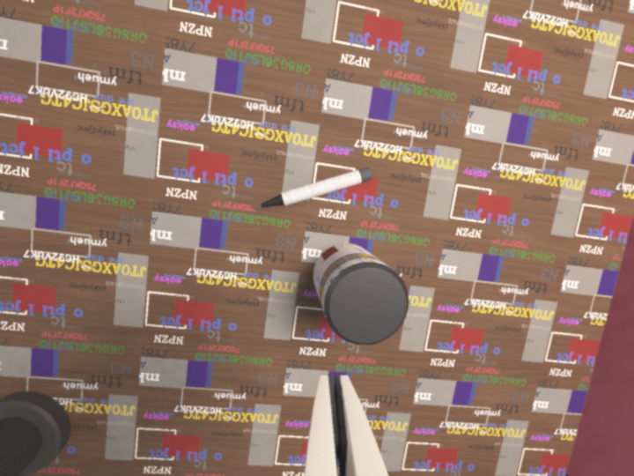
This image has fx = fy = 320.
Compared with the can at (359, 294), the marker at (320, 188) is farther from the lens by 7.9 cm.
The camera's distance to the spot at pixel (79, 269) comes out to 34.8 cm.
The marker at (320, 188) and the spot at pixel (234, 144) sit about 10.4 cm from each other.
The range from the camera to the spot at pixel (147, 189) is 34.4 cm.
